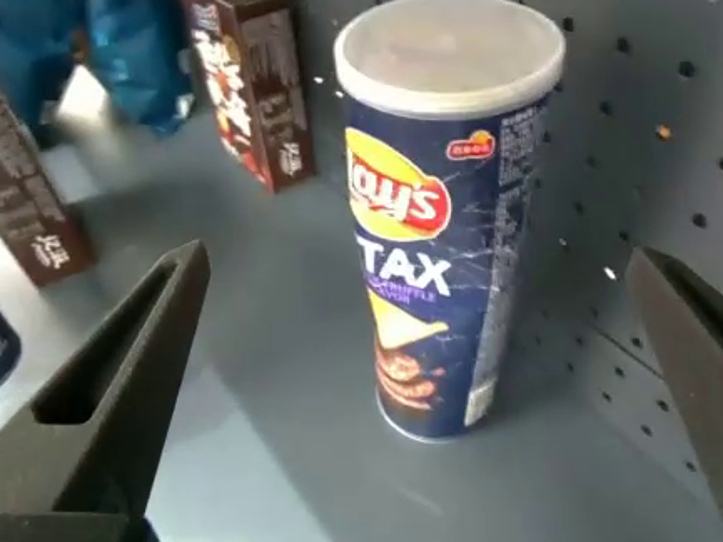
what is distance of point (505,416) to the camera
Answer: 31.2 centimeters
Distance of point (7,54) from the lens?
Answer: 45.8 centimeters
If I'm looking through this camera, how far away is point (493,297)?
Answer: 21.1 centimeters
Could you estimate how far point (284,100) is from the camera?
Answer: 40.0 centimeters
What's the range from the camera to point (528,454)?
Answer: 29.8 centimeters
Relative to the camera, is point (611,449) nearer than point (60,149)?
Answer: Yep
